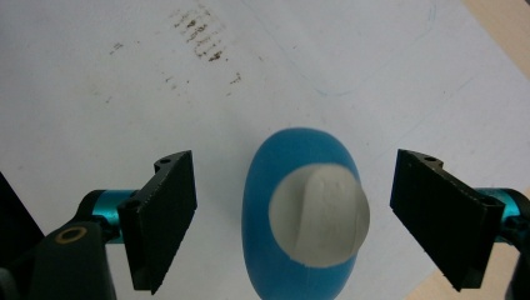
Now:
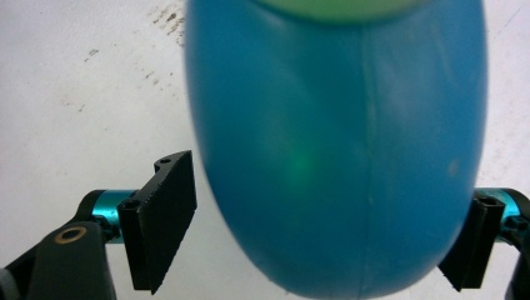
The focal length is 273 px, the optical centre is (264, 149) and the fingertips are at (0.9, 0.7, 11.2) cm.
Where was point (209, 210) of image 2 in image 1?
[209, 209]
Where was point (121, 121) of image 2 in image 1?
[143, 119]
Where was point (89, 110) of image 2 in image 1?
[115, 103]
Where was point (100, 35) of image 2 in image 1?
[124, 29]
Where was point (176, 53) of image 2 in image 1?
[193, 62]
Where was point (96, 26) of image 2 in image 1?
[120, 19]
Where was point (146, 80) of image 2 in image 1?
[166, 83]
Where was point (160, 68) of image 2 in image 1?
[178, 74]
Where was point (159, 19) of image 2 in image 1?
[180, 23]
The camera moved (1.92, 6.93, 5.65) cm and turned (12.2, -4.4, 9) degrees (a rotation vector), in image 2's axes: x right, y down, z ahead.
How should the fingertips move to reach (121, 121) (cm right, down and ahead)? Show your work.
Match in image 1: (143, 119)
Lens distortion: small
With the camera's turn undone = (143, 119) rotated by (-12.2, 4.4, -9) degrees = (168, 194)
Disparity in y = 194 - 121 = 73 px
Pixels from centre = 194 - 149 = 45 px
Depth = (focal length × move down - pixels from centre × move ahead) / disparity = (273 × 6.93 - 45 × 5.65) / 73 = (1891.89 - 254.25) / 73 = 1637.64 / 73 = 22.4 cm
Right of the camera = (x - centre x) × depth / focal length = (121 - 264) × 22.4 / 273 = -11.7 cm
Down from the camera = (y - centre y) × depth / focal length = (121 - 149) × 22.4 / 273 = -2.3 cm
Offset = (right, down, depth) - fingertips = (-11.7, -2.3, 22.4) - (0.9, 0.7, 11.2) = (-12.6, -3.0, 11.2) cm
If I closed now, would that point be between the fingertips? no
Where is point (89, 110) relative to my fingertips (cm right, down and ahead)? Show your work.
Match in image 1: (115, 103)
Lens distortion: small
With the camera's turn undone = (115, 103) rotated by (-12.2, 4.4, -9) degrees = (141, 183)
Disparity in y = 183 - 110 = 73 px
Pixels from centre = 183 - 149 = 34 px
Depth = (focal length × move down - pixels from centre × move ahead) / disparity = (273 × 6.93 - 34 × 5.65) / 73 = (1891.89 - 192.1) / 73 = 1699.79 / 73 = 23.3 cm
Right of the camera ≈ -15.1 cm
Down from the camera ≈ -3.4 cm
Offset = (right, down, depth) - fingertips = (-15.1, -3.4, 23.3) - (0.9, 0.7, 11.2) = (-16.0, -4.1, 12.1) cm
If I closed now, would that point be between the fingertips? no
